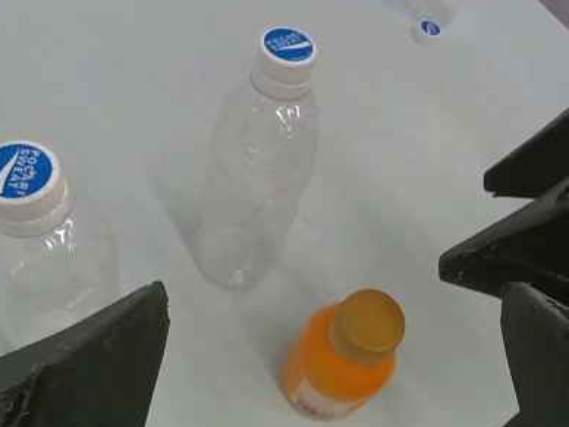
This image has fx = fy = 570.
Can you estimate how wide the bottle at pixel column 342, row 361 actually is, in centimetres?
5.9 cm
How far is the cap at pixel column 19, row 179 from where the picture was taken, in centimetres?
20.8 cm
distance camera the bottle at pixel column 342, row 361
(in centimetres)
32.9 cm
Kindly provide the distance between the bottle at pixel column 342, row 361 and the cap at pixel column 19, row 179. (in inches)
7.6 in
